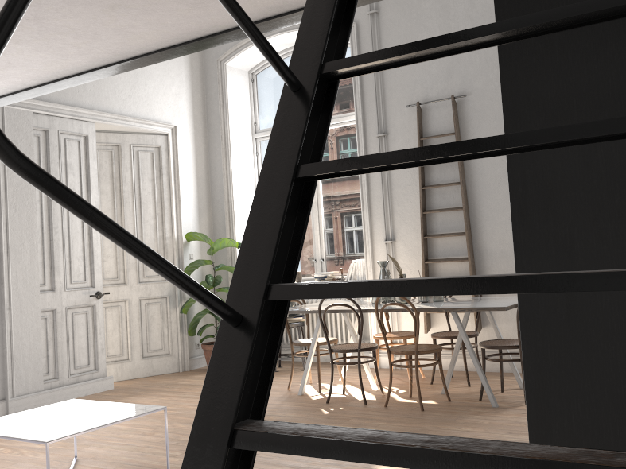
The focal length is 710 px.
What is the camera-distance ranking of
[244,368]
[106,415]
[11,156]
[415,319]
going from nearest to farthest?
[11,156] < [244,368] < [106,415] < [415,319]

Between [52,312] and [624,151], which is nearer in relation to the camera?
[624,151]

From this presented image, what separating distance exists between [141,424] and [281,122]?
4751 mm

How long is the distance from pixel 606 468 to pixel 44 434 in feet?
11.4

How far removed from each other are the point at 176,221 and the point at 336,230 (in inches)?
75.6

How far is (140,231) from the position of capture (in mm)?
8134

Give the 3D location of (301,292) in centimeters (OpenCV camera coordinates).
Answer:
(-2, 9, 116)

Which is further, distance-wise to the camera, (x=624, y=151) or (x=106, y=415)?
(x=106, y=415)

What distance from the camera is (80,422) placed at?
156 inches

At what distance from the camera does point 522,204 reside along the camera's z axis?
1684mm

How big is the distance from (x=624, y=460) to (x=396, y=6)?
7277mm

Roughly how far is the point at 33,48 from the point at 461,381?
15.4 ft

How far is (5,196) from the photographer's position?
6.48 m

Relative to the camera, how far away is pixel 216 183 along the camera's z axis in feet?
29.2

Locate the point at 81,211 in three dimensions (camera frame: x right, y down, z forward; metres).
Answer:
(-0.30, -0.03, 0.92)

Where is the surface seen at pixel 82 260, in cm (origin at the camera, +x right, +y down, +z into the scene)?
(-237, 27, 724)

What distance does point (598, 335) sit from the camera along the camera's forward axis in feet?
5.24

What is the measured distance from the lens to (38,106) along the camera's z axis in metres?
6.85

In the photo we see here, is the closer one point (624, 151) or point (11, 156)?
point (11, 156)

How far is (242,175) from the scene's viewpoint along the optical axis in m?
8.94

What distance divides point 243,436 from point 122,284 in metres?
7.17

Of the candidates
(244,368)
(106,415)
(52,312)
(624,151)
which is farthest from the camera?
(52,312)

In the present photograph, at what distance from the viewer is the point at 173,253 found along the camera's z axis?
832cm
